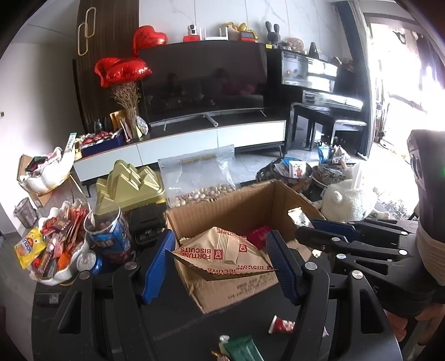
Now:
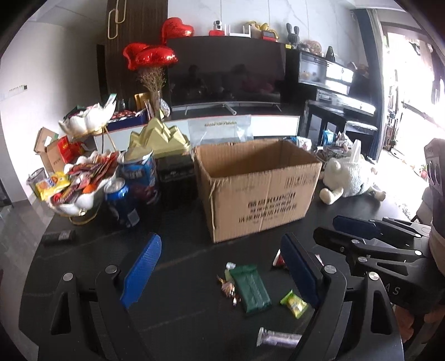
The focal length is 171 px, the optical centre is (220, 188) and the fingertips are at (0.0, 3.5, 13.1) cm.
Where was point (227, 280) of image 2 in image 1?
[222, 353]
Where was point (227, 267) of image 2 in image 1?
[221, 340]
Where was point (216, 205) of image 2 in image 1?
[199, 298]
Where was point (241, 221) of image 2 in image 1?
[231, 297]
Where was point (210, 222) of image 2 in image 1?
[196, 304]
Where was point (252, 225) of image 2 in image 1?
[244, 295]
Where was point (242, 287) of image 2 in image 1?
[237, 359]
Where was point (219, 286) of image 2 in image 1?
[215, 357]
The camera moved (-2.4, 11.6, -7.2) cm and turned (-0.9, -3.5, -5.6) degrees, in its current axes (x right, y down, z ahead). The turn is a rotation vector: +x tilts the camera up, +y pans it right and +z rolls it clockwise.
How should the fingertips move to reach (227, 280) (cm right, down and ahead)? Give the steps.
Same point in image 1: (222, 353)
Lens distortion: too large to triangulate
Depth ≈ 26.5 cm
Right of the camera ≈ 1.2 cm
Down from the camera ≈ 15.8 cm
Offset = (right, down, depth) − fingertips = (1.2, 15.8, 26.5) − (0.0, 3.5, 13.1) = (1.2, 12.3, 13.4) cm
Between the fingers? no
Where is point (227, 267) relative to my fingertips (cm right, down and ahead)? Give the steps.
Same point in image 1: (221, 340)
Lens distortion: too large to triangulate
Depth ≈ 28.6 cm
Right of the camera ≈ 1.2 cm
Down from the camera ≈ 14.2 cm
Offset = (right, down, depth) − fingertips = (1.2, 14.2, 28.6) − (0.0, 3.5, 13.1) = (1.2, 10.7, 15.5) cm
Between the fingers? no
